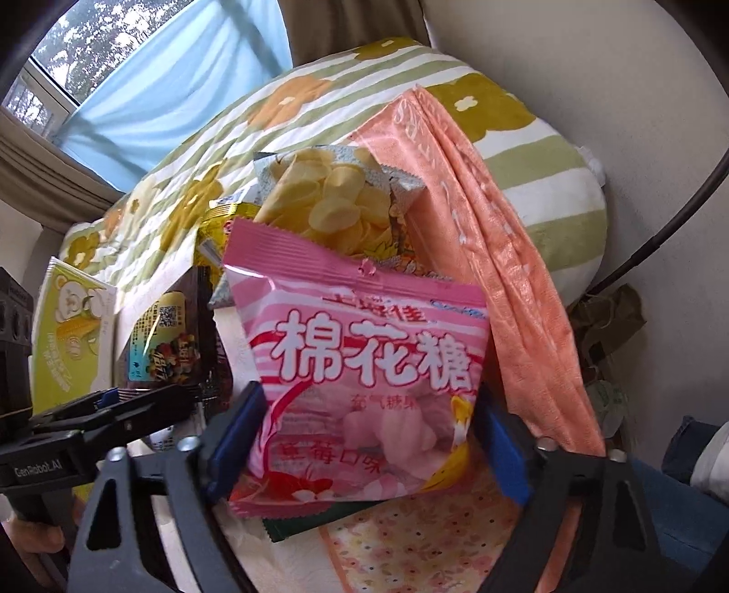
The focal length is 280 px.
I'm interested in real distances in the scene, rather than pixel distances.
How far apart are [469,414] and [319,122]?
672mm

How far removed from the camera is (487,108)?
1.284 feet

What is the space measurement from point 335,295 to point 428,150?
5.33 inches

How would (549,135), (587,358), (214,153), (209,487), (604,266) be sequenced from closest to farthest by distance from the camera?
(209,487), (549,135), (604,266), (587,358), (214,153)

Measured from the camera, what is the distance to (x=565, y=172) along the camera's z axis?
1.013ft

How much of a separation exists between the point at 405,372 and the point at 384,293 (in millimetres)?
29

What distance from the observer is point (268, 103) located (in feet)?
2.192

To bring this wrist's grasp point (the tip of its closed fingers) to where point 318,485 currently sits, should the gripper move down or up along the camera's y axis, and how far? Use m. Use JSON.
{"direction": "down", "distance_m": 0.020}

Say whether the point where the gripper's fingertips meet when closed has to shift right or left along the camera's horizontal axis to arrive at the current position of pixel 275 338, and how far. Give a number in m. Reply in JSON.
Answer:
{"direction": "left", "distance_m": 0.028}

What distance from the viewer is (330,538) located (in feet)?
0.407

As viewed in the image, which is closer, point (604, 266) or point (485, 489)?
point (485, 489)

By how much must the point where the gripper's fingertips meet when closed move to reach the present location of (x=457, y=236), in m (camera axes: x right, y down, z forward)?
(0.045, -0.073, 0.004)

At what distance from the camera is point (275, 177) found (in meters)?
0.134

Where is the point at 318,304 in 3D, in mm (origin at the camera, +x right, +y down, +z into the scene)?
(-14, -2, 85)

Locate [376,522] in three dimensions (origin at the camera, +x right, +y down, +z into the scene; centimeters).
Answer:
(0.6, 11.6, 12.2)

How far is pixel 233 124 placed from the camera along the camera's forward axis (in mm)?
693

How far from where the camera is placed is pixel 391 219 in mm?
125

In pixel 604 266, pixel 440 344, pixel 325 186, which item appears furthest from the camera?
pixel 604 266

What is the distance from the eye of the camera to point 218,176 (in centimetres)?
60.2

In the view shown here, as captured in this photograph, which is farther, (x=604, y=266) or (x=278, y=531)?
(x=604, y=266)

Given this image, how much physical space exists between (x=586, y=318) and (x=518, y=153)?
14.59 inches

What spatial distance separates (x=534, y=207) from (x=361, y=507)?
1.299 ft

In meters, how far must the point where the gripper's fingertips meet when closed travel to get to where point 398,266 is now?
0.058

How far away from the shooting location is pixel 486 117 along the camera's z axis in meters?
0.387

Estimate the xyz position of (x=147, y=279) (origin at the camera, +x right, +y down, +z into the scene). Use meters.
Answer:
(-0.581, -0.081, 0.582)

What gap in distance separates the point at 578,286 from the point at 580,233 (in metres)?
0.085
